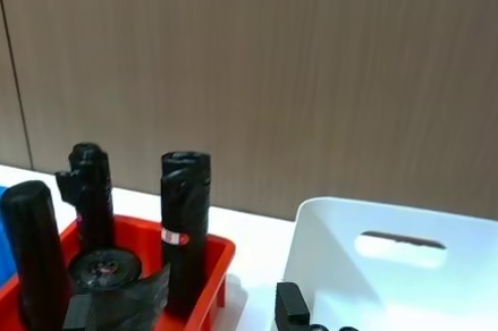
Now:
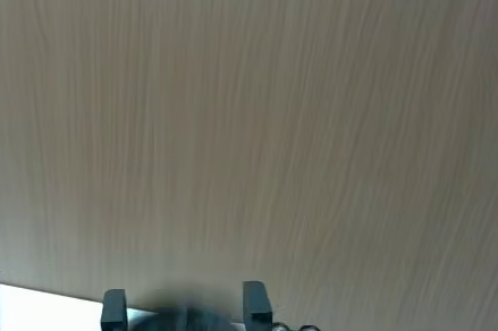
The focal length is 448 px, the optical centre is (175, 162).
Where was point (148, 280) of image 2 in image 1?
[304, 195]
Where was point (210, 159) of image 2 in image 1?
[371, 80]
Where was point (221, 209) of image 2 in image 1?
[379, 126]
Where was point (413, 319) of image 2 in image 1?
out of view
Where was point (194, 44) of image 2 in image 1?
out of view
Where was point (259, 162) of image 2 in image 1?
[418, 81]
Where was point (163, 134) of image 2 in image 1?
[329, 59]
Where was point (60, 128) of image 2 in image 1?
[237, 59]
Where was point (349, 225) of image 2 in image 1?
out of view
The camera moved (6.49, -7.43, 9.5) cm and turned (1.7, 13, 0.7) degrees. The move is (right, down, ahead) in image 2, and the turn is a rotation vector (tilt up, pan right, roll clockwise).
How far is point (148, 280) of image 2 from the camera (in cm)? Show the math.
In image 1: (304, 195)
Lens distortion: small
Without the rotation = (304, 195) rotated by (-1.7, -13, -0.7) degrees = (200, 206)
Disparity in y = 206 − 280 = -74 px
Pixels from centre = 206 − 162 = 44 px
Depth = (focal length × move down − pixels from centre × move ahead) / disparity = (448 × (-7.43) − 44 × 9.5) / (-74) = (-3328.64 − 418) / (-74) = -3746.64 / (-74) = 50.6 cm
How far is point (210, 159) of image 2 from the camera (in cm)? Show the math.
In image 1: (371, 80)
Lens distortion: small
Without the rotation = (371, 80) rotated by (-1.7, -13, -0.7) degrees = (258, 97)
Disparity in y = 97 − 159 = -62 px
Pixels from centre = 97 − 162 = -65 px
Depth = (focal length × move down − pixels from centre × move ahead) / disparity = (448 × (-7.43) − (-65) × 9.5) / (-62) = (-3328.64 − (-617.5)) / (-62) = -2711.14 / (-62) = 43.7 cm
